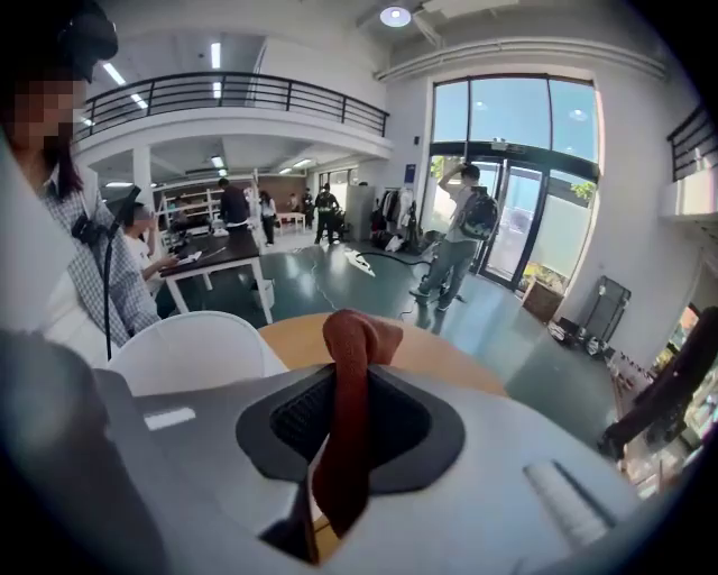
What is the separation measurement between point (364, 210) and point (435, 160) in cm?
209.5

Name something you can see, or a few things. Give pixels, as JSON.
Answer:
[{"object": "cloth", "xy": [361, 330]}]

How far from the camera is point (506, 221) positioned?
7.512ft

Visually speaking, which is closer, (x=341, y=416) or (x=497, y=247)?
(x=341, y=416)

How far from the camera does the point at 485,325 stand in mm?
1727

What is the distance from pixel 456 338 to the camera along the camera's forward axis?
61.60 inches

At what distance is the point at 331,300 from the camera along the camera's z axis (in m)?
2.012

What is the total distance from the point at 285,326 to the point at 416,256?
341.8 cm

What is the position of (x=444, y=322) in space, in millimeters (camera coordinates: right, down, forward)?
(995, 453, 1769)

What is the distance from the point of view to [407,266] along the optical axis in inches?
121.02

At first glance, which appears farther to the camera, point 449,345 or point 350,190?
point 350,190

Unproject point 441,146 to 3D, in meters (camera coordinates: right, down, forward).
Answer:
(1.740, -2.820, 2.714)

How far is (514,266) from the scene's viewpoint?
2.346 metres

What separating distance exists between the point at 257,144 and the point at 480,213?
14.259 ft

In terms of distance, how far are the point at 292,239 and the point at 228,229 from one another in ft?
7.522

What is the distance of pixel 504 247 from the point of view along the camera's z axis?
95.74 inches

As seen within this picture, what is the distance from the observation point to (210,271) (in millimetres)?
1048

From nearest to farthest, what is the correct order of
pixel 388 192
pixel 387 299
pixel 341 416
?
pixel 341 416
pixel 387 299
pixel 388 192
